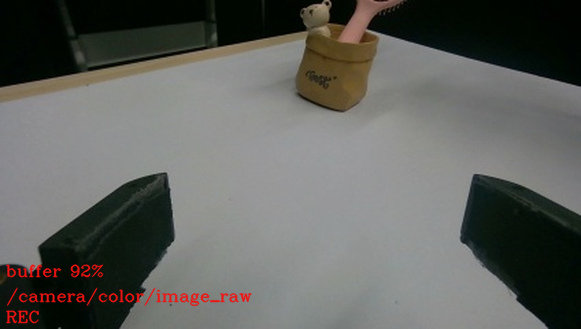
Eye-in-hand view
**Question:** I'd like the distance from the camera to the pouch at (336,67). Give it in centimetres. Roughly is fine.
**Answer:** 31

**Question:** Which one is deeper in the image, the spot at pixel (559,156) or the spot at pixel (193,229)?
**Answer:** spot at pixel (559,156)

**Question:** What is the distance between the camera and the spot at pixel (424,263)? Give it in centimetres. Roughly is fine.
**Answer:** 18

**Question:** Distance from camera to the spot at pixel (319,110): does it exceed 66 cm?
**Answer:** no

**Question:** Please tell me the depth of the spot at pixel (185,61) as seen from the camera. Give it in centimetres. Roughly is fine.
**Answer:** 50

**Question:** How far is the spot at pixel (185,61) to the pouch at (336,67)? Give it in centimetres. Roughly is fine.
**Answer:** 30

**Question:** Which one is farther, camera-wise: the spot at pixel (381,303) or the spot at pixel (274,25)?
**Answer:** spot at pixel (274,25)

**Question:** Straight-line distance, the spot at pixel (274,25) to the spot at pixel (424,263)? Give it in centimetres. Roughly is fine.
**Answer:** 182

